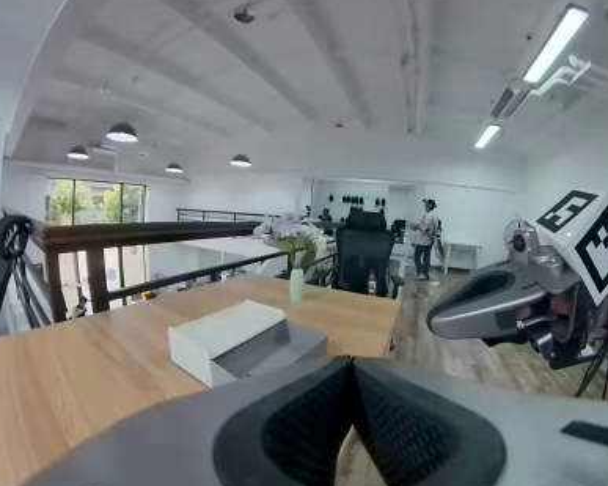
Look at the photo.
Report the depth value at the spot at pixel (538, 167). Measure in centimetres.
342.6 cm.
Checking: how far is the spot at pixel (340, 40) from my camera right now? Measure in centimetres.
268.2 cm.
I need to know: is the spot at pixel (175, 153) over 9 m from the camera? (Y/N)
N.
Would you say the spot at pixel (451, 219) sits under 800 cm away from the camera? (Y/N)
Y.
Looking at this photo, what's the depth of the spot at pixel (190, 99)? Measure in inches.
177.6 in.
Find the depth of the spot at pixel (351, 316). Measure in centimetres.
79.3 cm.
